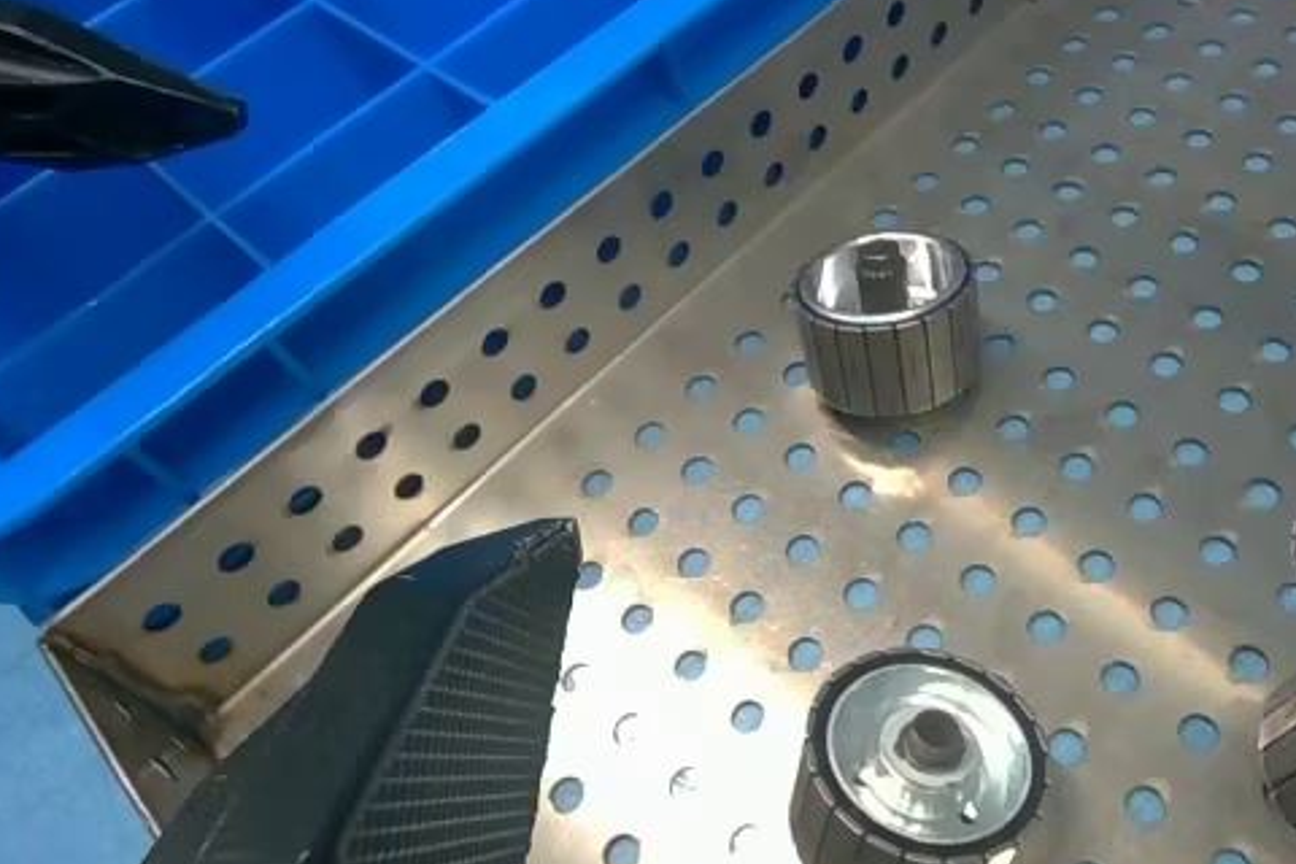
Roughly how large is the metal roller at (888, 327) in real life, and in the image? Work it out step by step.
True size ~ 3.9 cm
Edges: (877, 237), (899, 413)
Size in the image = sqrt((899 - 877)**2 + (413 - 237)**2) = 177 px
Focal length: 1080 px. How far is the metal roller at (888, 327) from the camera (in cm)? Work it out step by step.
Distance = focal length * true size / size in the image = 1080 * 3.9 / 177 = 23.8 cm
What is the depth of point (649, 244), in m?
0.252
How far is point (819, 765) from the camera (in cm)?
16.6
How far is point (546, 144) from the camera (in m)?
0.224
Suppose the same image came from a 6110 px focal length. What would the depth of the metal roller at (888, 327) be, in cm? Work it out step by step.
Distance = focal length * true size / size in the image = 6110 * 3.9 / 177 = 134.6 cm
